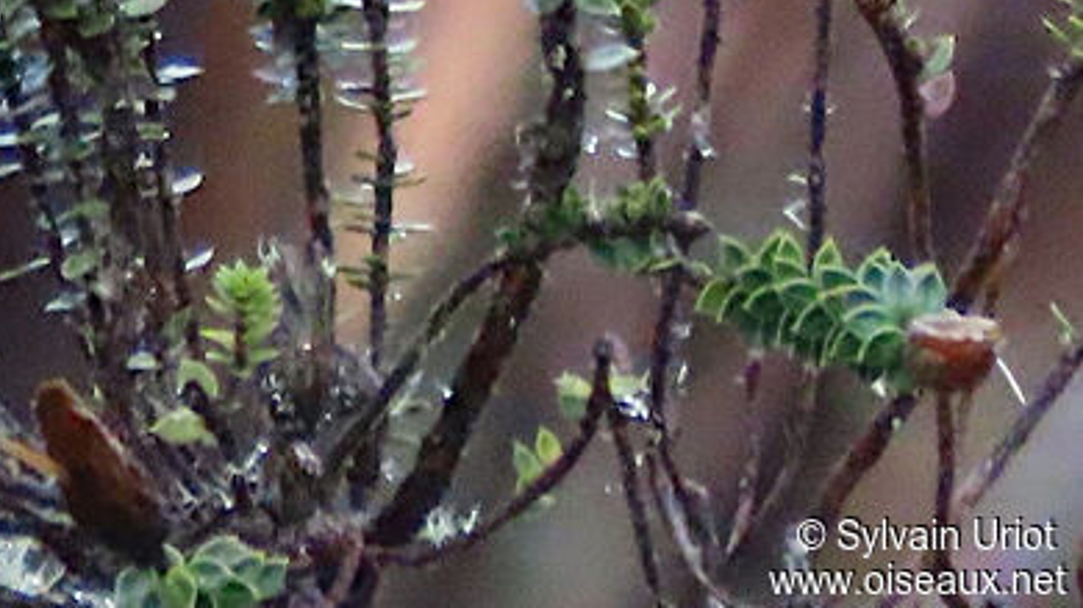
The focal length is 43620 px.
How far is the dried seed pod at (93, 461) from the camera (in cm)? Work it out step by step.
Edges: (39, 388), (156, 563)
Actual size ≈ 2.4 cm
Apparent size = sqrt((156 - 39)^2 + (563 - 388)^2) = 211 px
Depth = focal length * actual size / apparent size = 43620 * 2.4 / 211 = 496.2 cm
